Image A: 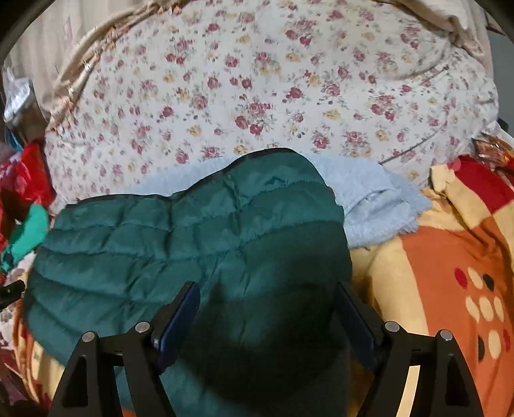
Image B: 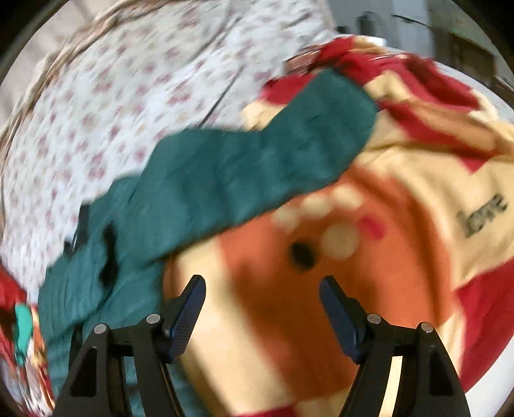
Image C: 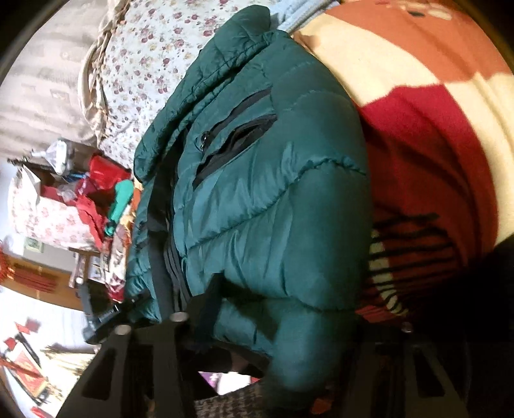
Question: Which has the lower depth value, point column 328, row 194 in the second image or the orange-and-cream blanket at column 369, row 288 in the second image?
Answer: The orange-and-cream blanket at column 369, row 288 in the second image

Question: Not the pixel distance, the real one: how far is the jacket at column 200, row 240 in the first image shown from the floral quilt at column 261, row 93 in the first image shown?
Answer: Approx. 30.4 centimetres

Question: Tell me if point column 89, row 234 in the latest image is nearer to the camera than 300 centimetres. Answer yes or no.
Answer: Yes

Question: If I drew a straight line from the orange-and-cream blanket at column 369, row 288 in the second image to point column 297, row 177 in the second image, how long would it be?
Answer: Approx. 15.4 centimetres

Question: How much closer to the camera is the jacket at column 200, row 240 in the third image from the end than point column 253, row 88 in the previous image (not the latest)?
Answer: 17.4 centimetres

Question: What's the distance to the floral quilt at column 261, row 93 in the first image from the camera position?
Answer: Approx. 34.6 centimetres

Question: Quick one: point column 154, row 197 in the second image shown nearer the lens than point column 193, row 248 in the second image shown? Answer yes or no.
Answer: Yes

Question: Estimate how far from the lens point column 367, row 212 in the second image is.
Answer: Approx. 19.2 centimetres

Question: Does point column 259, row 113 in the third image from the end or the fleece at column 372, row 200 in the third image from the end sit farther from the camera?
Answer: Point column 259, row 113 in the third image from the end

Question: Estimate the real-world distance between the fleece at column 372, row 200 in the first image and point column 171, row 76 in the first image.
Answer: Approx. 44.7 centimetres

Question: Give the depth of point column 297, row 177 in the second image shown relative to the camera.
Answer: Approx. 23.6 centimetres

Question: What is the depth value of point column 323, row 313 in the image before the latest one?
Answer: Approx. 14.6 centimetres

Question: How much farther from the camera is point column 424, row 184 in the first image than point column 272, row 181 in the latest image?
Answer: 22.3 centimetres

